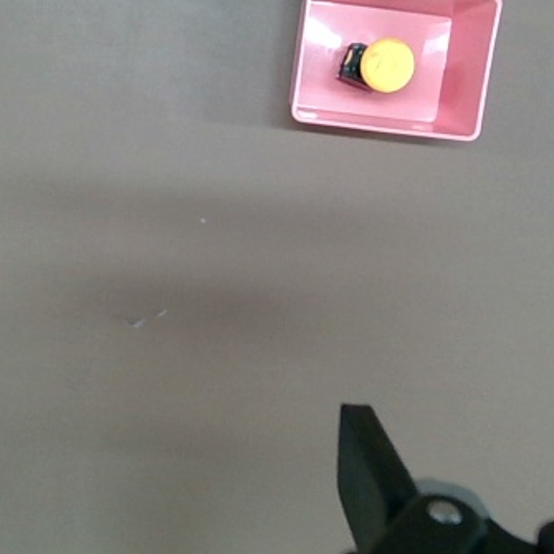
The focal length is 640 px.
<question>I'm trying to aim at the yellow button — tell me the sideways and up/down shift.</question>
<answer>Right by 15.0cm, up by 11.5cm.</answer>
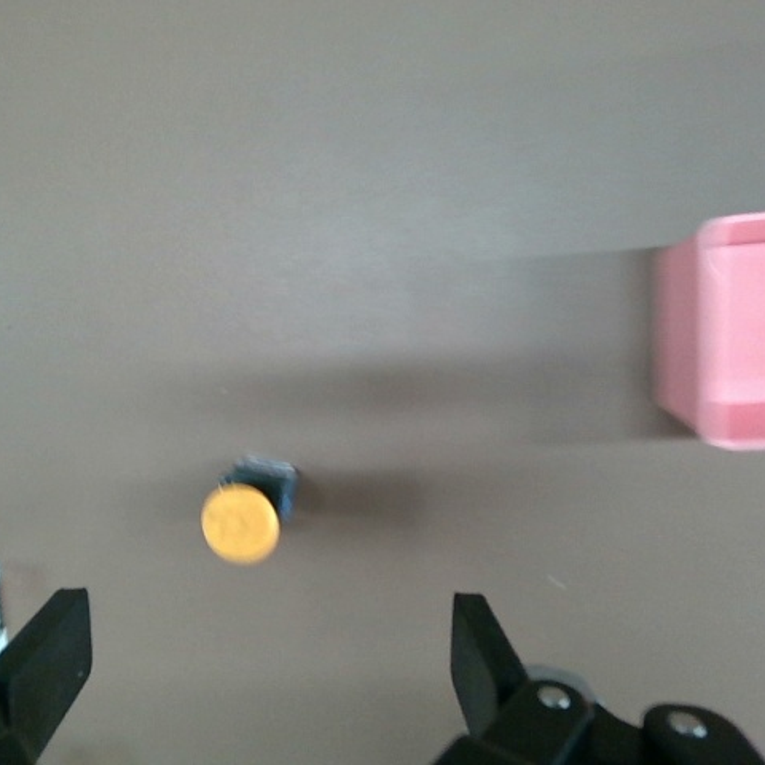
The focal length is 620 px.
<question>I'm trying to aim at the pink bin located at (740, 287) — tell me the sideways and up/down shift.</question>
<answer>Right by 25.6cm, up by 9.3cm.</answer>
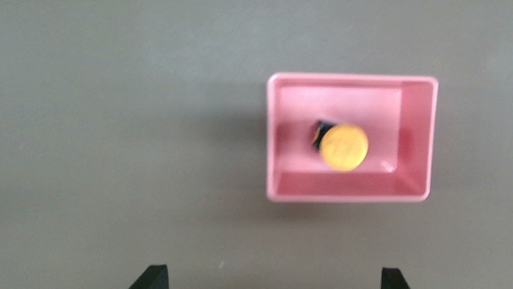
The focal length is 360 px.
<question>I'm trying to aim at the pink bin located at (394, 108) — tell me the sideways and up/down shift.</question>
<answer>Right by 11.0cm, up by 7.2cm.</answer>
